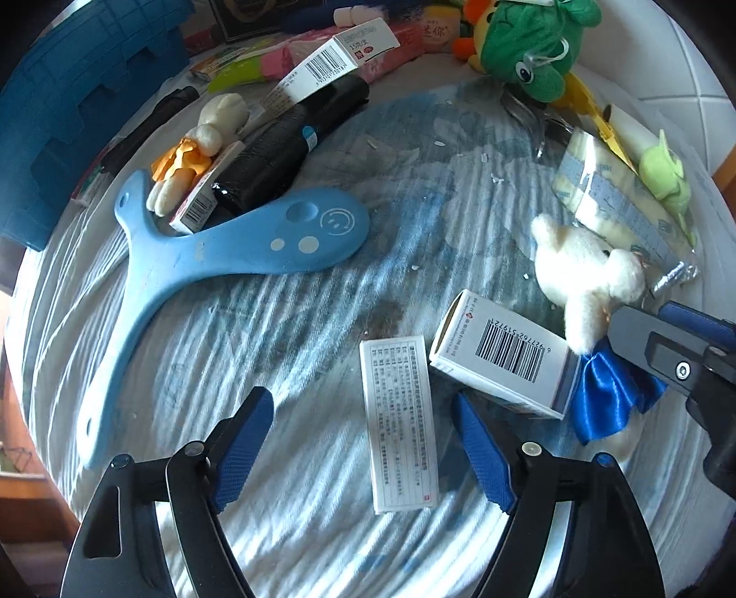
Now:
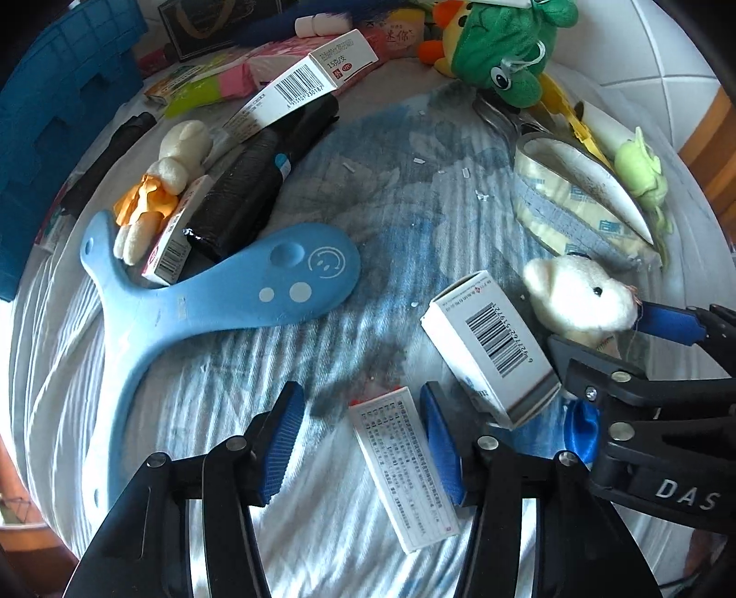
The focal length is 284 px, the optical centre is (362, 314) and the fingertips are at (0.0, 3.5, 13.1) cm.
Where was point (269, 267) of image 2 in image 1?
[284, 221]
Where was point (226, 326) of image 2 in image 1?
[237, 270]
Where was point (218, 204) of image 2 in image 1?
[245, 163]
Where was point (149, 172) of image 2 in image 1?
[187, 135]
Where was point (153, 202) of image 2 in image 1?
[188, 161]
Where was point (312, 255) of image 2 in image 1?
[324, 214]
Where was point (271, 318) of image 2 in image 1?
[278, 265]
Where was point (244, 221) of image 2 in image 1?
[268, 180]
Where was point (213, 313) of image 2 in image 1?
[227, 258]
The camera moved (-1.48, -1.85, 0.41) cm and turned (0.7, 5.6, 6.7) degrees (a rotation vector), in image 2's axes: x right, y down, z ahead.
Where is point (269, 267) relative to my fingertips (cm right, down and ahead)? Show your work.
Same point in image 1: (284, 221)
Lens distortion: too large to triangulate
Estimated depth ≈ 13.2 cm
Right of the camera ≈ -4.5 cm
Down from the camera ≈ -2.3 cm
Offset = (right, down, depth) - fingertips = (-4.5, -2.3, 13.2) - (0.0, 3.5, 13.1) = (-4.5, -5.8, 0.1) cm
Would the fingertips close on that exact spot? no
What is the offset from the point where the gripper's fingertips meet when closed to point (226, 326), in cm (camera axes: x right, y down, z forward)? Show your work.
Same point in image 1: (237, 270)
Lens distortion: too large to triangulate
Estimated depth ≈ 12.5 cm
Right of the camera ≈ -6.5 cm
Down from the camera ≈ 0.6 cm
Offset = (right, down, depth) - fingertips = (-6.5, 0.6, 12.5) - (0.0, 3.5, 13.1) = (-6.5, -2.9, -0.6) cm
Would the fingertips close on that exact spot? no
